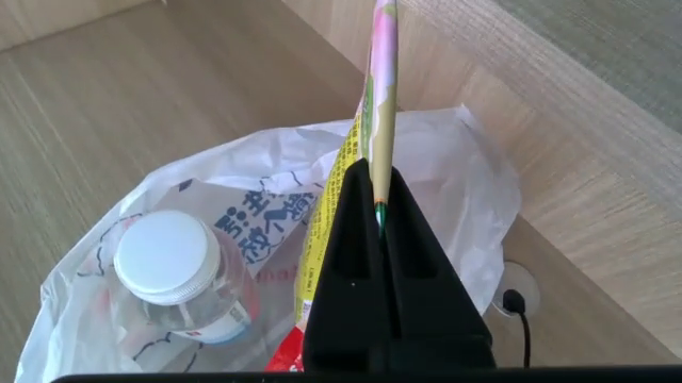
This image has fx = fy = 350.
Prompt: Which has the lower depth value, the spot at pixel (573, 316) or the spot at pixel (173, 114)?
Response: spot at pixel (573, 316)

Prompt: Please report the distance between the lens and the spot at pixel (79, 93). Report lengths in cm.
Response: 38.9

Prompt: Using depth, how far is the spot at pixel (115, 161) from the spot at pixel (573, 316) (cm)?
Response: 47.4

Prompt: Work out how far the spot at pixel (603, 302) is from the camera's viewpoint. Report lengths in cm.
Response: 34.0

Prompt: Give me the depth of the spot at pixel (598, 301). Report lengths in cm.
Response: 34.0

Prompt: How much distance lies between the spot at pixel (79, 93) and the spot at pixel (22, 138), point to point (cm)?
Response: 7.2

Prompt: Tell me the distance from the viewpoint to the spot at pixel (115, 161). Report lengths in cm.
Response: 35.6

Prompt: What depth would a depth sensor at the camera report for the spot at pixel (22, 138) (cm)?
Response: 35.7

